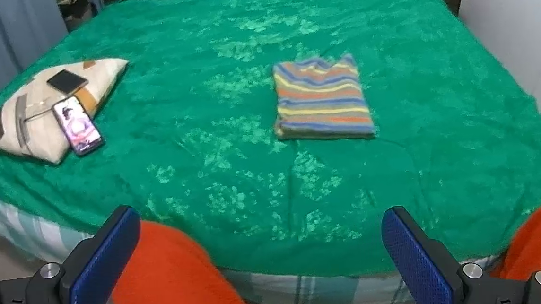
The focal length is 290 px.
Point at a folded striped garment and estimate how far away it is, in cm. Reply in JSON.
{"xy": [322, 99], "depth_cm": 60.2}
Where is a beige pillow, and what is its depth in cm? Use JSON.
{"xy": [44, 106], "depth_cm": 56.1}
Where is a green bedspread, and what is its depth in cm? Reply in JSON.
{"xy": [215, 170], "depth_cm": 48.9}
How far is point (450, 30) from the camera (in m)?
0.809
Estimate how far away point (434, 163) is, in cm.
45.0
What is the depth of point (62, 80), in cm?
66.2
